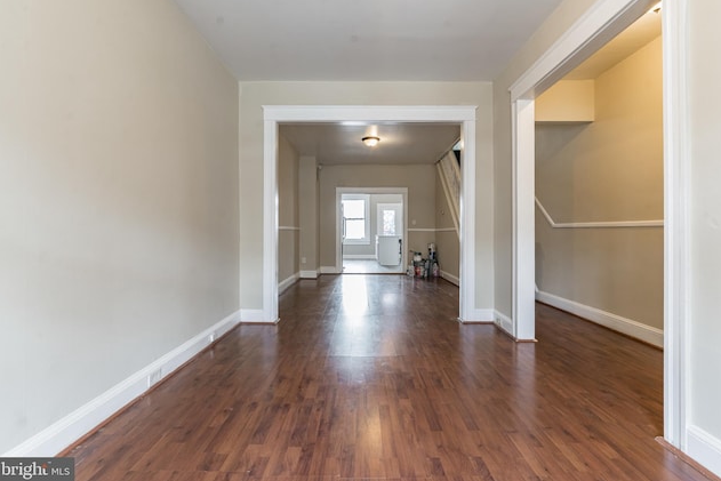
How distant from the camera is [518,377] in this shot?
221 centimetres

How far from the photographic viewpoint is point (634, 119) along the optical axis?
10.2 ft

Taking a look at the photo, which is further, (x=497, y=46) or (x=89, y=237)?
(x=497, y=46)

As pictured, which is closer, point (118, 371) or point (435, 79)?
point (118, 371)

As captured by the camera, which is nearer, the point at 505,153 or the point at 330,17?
the point at 330,17

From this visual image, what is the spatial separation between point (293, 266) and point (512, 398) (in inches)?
207

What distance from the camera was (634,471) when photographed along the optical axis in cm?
132

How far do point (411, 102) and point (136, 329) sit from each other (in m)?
2.96

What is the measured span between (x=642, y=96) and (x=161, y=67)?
370 centimetres

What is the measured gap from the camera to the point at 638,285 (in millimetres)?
3026

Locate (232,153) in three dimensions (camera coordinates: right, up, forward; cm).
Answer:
(-121, 82, 334)

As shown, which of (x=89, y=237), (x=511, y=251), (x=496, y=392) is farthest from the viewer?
(x=511, y=251)

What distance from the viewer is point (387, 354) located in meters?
2.62

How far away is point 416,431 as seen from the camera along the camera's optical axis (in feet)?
5.18

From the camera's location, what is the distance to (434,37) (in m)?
2.66

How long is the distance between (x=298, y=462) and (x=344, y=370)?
3.11ft

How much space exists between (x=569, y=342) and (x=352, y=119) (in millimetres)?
2763

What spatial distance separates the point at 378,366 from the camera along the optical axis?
2383 mm

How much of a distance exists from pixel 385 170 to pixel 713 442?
7384mm

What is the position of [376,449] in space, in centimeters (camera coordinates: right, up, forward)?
(7, -85, 144)

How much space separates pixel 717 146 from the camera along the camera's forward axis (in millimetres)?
1279

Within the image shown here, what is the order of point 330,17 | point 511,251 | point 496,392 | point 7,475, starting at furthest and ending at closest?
point 511,251, point 330,17, point 496,392, point 7,475

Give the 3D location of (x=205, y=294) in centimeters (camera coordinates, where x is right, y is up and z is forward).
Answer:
(-121, -42, 276)
